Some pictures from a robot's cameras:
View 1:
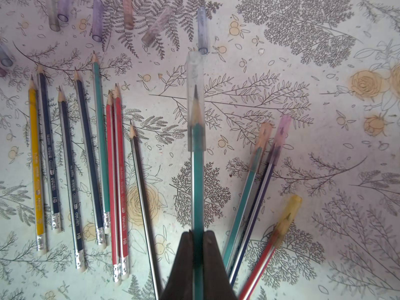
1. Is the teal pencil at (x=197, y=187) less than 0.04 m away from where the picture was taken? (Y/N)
N
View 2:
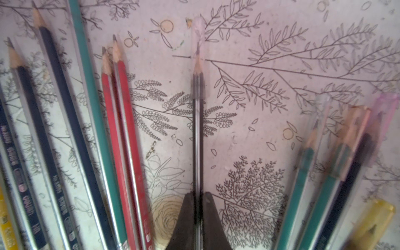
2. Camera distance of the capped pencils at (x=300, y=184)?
0.093 m
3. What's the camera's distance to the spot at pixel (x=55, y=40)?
0.094 m
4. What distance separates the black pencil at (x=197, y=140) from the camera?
0.094 m
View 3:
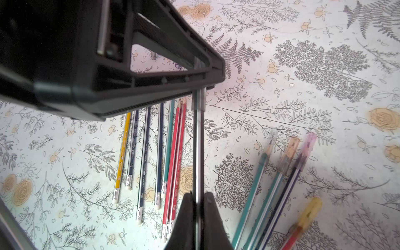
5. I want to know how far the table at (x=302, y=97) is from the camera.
0.199 m
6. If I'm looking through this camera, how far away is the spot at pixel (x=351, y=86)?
0.192 m
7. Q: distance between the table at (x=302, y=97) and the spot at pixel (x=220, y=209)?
0.181 m
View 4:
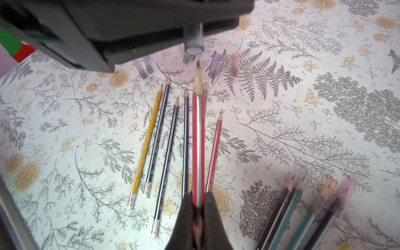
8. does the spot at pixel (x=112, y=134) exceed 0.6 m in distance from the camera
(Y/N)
N
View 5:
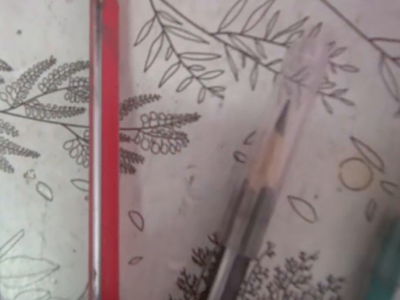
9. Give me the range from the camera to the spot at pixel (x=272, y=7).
0.099 m
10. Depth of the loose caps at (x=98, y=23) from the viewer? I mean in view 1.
0.198 m
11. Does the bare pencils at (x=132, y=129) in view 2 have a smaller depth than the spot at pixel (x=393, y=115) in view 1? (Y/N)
Y
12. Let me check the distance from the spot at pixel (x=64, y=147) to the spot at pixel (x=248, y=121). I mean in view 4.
0.300 m
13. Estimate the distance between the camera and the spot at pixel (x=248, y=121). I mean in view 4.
0.213 m
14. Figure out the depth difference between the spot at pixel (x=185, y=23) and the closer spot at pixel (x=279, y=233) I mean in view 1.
0.038 m
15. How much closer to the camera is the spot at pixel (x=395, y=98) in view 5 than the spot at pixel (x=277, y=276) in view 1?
0.051 m
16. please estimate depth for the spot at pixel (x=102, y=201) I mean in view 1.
0.170 m
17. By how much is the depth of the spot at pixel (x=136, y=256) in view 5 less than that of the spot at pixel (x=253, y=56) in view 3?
0.135 m
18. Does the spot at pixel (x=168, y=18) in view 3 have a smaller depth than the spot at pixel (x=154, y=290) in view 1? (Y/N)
Y
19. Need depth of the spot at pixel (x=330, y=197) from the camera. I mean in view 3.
0.156 m
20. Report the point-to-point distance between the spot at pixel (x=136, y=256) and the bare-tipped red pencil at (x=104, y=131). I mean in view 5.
0.031 m
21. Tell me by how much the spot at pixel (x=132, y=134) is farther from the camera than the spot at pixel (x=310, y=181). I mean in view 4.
0.049 m
